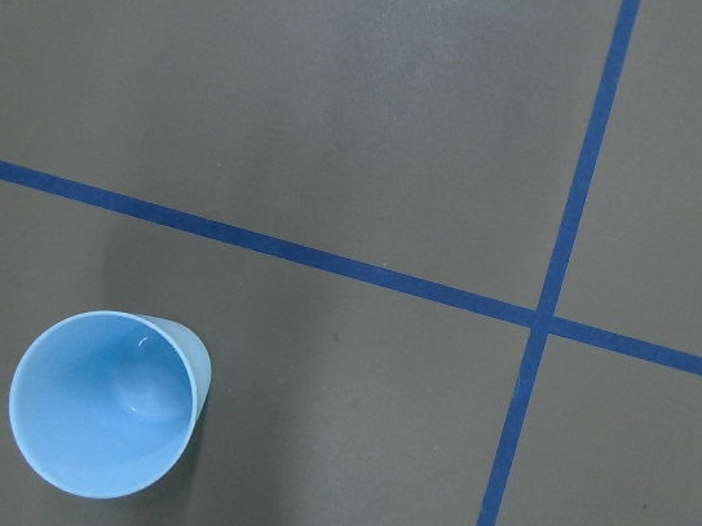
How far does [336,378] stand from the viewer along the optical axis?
1.088ft

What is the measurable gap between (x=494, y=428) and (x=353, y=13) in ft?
0.80

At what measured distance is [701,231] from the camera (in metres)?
0.34

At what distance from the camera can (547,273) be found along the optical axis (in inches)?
13.18

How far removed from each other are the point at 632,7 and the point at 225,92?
23.4 centimetres

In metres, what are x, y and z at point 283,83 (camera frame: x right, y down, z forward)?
(-0.037, -0.100, 0.329)

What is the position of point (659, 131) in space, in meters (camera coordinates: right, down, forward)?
(0.174, -0.074, 0.336)

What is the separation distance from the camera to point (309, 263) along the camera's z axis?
33.1 cm

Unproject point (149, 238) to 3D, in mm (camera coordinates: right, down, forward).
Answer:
(-111, -14, 328)

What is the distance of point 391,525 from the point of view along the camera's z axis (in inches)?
13.12

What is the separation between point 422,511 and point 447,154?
0.651 feet

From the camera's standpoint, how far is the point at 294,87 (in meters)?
0.33

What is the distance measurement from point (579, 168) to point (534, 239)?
0.05 m

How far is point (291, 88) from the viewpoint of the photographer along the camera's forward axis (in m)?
0.33

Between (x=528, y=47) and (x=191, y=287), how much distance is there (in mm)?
231

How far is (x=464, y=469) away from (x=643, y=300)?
13.7 centimetres

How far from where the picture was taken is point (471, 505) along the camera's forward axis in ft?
1.10

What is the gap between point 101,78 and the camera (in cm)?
32.6
